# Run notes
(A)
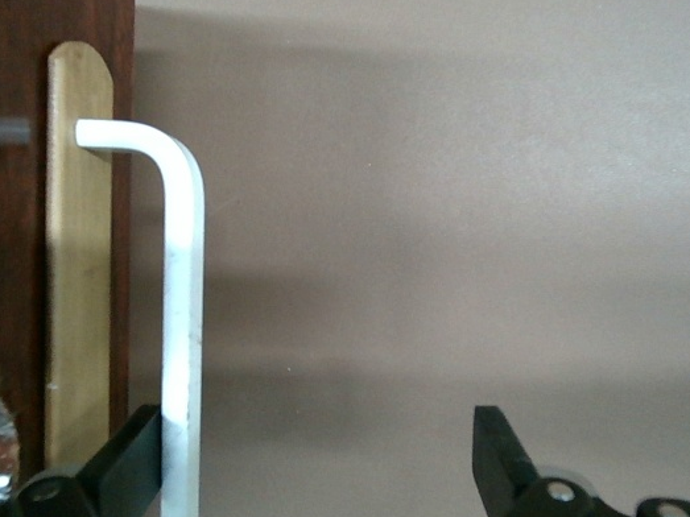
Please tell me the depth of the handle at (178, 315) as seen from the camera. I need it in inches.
Around 5.4 inches.
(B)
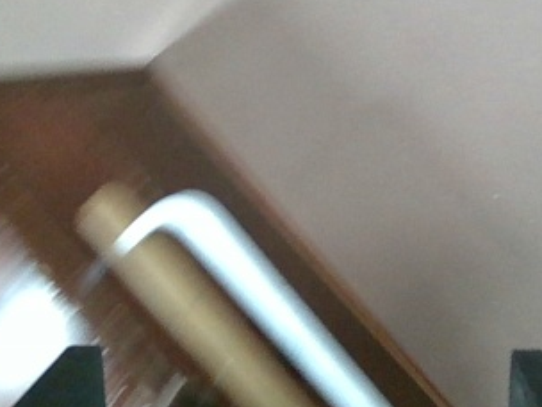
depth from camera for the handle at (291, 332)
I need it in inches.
Maybe 10.9 inches.
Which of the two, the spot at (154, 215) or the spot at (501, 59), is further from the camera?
My answer is the spot at (501, 59).
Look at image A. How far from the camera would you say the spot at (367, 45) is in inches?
10.9 inches from the camera.
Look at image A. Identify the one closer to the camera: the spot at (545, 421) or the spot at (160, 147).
Looks like the spot at (160, 147).
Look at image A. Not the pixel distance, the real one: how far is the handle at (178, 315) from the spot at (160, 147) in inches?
The distance is about 1.8 inches.
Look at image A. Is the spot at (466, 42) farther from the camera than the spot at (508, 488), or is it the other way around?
The more distant is the spot at (466, 42).
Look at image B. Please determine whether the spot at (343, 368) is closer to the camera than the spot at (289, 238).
Yep
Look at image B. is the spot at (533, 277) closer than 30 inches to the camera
Yep
